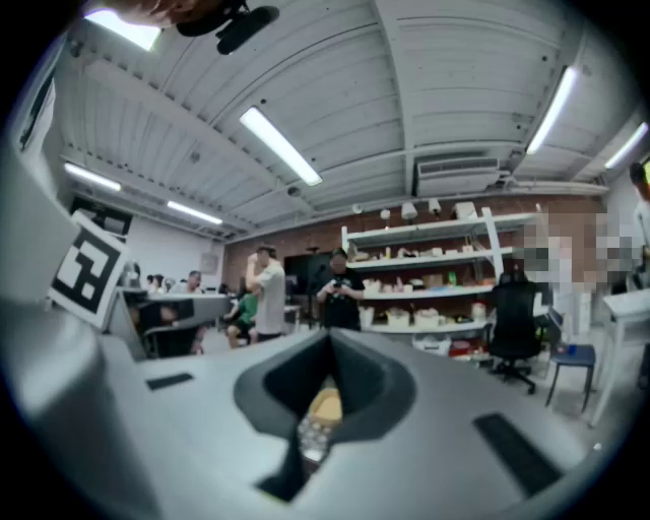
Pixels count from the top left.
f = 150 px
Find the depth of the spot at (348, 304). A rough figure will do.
About 55 inches
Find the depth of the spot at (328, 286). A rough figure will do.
About 54 inches
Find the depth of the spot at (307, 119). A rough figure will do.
About 52 inches
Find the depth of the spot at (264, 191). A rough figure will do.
About 102 inches
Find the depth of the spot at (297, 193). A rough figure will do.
About 81 inches
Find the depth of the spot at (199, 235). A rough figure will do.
About 156 inches
